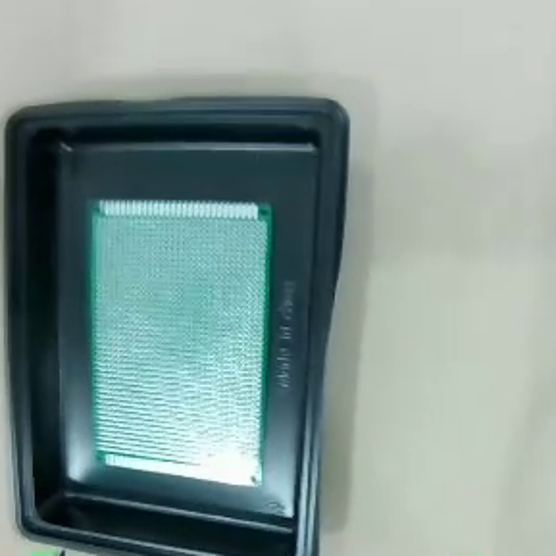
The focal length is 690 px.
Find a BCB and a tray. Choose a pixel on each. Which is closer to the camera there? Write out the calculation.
BCB: pixel (179, 339), depth ≈ 29.2 cm
Tray: pixel (179, 114), depth ≈ 24.6 cm
Compare the depths: 24.6 < 29.2
Answer: tray
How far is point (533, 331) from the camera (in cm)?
25.6
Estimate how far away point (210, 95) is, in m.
0.243
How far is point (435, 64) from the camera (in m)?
0.243
